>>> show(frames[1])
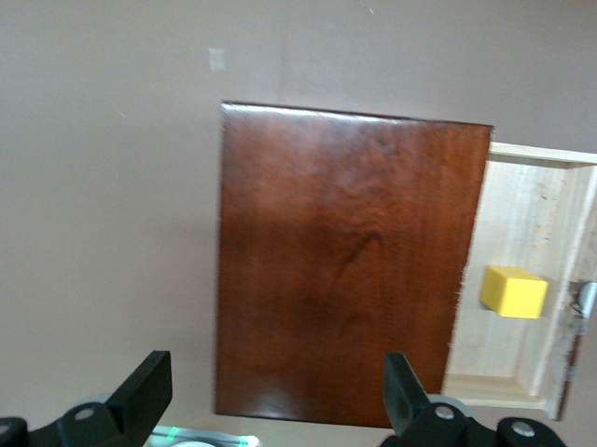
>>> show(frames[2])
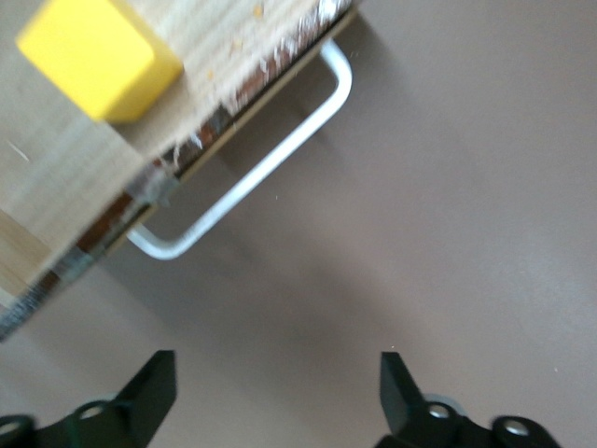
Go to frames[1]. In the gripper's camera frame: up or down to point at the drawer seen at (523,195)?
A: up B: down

A

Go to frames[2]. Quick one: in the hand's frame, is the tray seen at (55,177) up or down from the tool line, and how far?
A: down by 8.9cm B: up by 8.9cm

B

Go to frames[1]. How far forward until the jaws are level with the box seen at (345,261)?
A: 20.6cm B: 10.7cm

A

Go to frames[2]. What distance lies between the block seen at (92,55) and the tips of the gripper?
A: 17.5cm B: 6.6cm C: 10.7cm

A

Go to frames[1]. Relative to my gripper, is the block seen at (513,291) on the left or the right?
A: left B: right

B

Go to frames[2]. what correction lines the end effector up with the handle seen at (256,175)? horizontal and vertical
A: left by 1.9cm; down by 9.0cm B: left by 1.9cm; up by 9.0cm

B

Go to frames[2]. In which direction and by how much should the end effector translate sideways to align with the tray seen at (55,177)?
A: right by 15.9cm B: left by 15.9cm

B

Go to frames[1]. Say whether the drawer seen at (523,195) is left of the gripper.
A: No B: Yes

A

